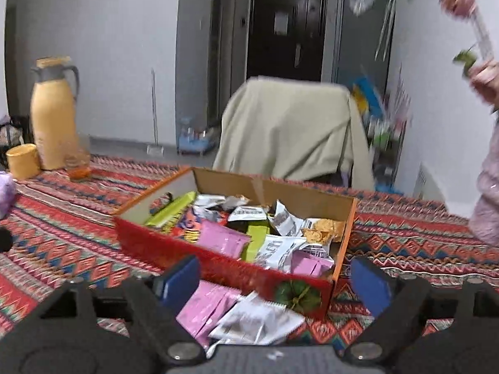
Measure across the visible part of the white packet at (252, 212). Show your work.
Physical span ~ 5.8 cm
Edges: (231, 214), (266, 212)
Apparent span = sqrt((266 - 231)**2 + (214 - 212)**2) = 35 px
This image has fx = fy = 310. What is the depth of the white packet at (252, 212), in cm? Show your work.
Distance = focal length * physical span / apparent span = 310 * 5.8 / 35 = 51.4 cm
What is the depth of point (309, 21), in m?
4.160
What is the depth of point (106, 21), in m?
2.475
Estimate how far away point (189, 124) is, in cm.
309.5
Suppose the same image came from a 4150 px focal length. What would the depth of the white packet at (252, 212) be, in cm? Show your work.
Distance = focal length * physical span / apparent span = 4150 * 5.8 / 35 = 687.7 cm
